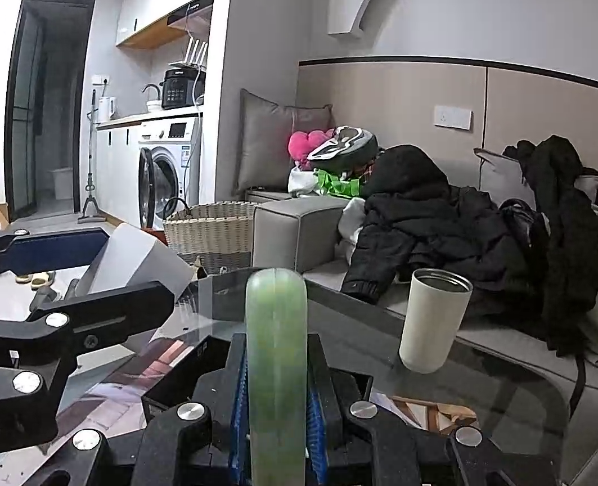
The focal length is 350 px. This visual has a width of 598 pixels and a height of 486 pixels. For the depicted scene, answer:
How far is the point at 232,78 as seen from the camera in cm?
146.6

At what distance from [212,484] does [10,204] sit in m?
3.31

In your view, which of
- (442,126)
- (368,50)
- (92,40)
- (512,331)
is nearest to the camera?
(512,331)

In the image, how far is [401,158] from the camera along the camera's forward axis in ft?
3.78

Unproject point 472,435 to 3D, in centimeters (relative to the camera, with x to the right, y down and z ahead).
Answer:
(4.3, 4.5, 6.6)

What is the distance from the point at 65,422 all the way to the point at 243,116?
1.50 meters

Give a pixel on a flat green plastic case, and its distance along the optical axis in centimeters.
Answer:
(276,377), 9.1 centimeters

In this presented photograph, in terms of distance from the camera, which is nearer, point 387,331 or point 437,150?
point 387,331

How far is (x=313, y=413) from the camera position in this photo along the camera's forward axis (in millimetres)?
84

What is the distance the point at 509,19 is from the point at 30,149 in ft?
12.37

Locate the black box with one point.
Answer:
(190, 377)

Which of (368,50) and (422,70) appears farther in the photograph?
(368,50)

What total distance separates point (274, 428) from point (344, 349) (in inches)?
16.64

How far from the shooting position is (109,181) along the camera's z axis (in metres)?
2.53

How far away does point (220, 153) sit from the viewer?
1530mm

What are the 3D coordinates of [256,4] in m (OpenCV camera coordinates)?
(-0.191, -1.208, 1.432)

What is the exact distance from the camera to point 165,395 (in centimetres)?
26.6

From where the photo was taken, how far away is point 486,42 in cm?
116.3

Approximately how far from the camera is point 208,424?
0.07 m
